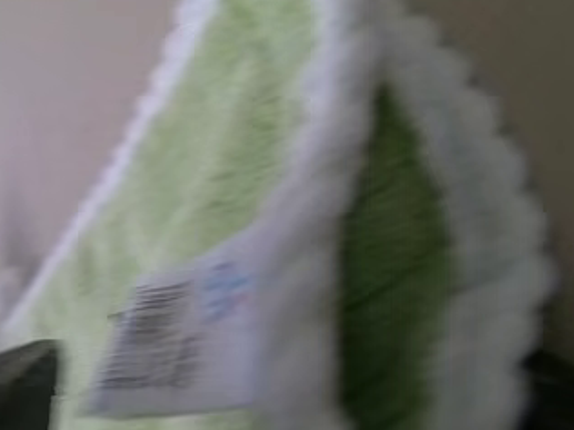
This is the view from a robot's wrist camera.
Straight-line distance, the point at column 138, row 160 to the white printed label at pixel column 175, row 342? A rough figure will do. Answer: about 69mm
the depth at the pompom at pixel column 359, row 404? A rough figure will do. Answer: I can't answer that: there isn't a pompom in the photo.
